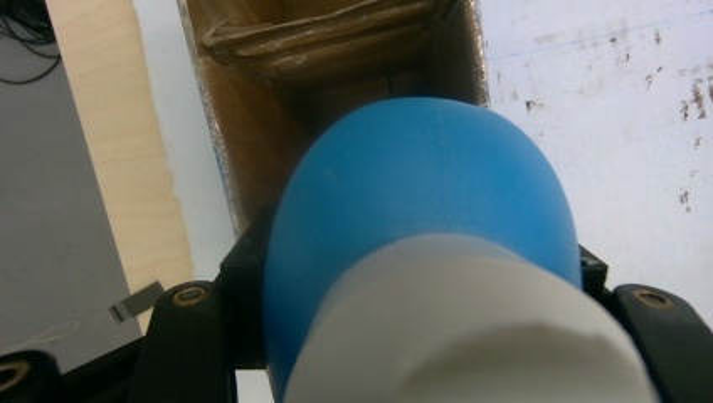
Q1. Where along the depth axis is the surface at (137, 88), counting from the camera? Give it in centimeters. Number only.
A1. 32.3

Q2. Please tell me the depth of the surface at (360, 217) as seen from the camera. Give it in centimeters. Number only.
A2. 8.0

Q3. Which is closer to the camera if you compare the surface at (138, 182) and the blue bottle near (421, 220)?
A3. blue bottle near (421, 220)

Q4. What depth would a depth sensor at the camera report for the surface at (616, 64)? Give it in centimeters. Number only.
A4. 27.7

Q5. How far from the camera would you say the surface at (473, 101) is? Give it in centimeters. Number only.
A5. 13.2

